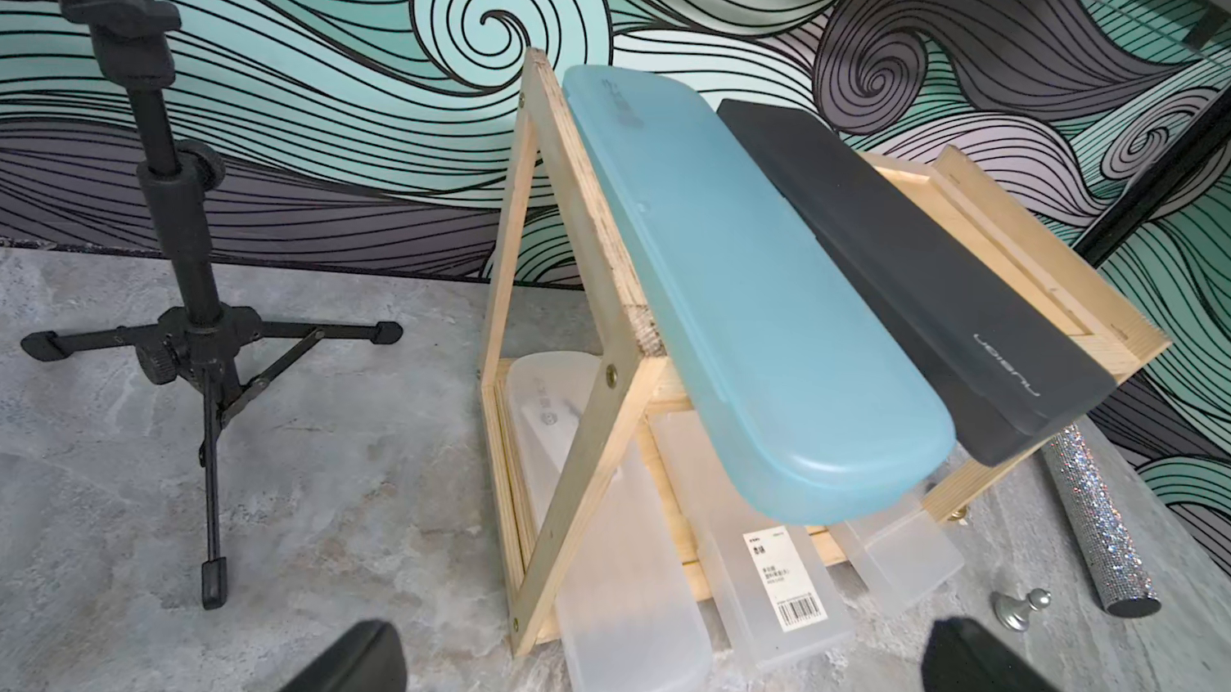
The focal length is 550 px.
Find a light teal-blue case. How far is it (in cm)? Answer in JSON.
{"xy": [824, 418], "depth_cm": 15.0}
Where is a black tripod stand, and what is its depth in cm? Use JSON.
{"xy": [196, 336], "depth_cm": 27.2}
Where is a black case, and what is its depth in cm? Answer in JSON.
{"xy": [1010, 374], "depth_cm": 20.5}
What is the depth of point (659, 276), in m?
0.171
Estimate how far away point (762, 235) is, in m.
0.207
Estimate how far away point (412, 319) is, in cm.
42.0
